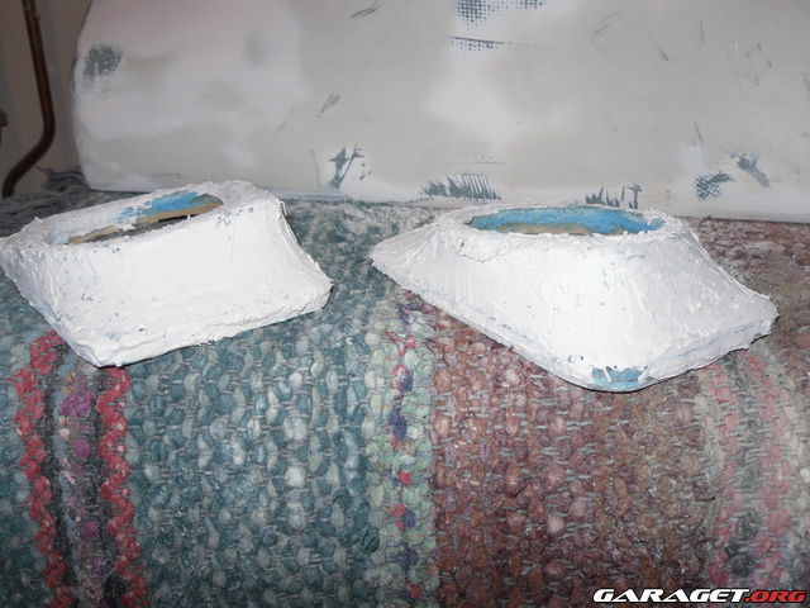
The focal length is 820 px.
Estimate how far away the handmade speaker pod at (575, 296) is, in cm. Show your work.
Edge pixels: (420, 296), (770, 299)
Real size ≈ 25.0 cm
Apparent size = √((770 − 420)² + (299 − 296)²) = 350 px
Depth = focal length × real size ÷ apparent size = 820 × 25.0 ÷ 350 = 58.6 cm
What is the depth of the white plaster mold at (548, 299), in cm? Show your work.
Edge pixels: (420, 297), (771, 299)
Real size ≈ 25.0 cm
Apparent size = √((771 − 420)² + (299 − 297)²) = 351 px
Depth = focal length × real size ÷ apparent size = 820 × 25.0 ÷ 351 = 58.4 cm
